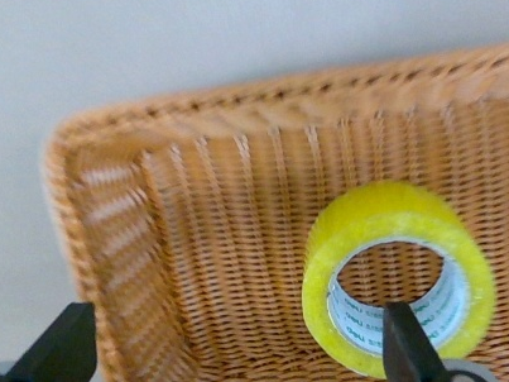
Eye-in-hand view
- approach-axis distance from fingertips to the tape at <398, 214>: 104 mm
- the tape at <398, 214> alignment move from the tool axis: 79 mm to the right and 6 mm up
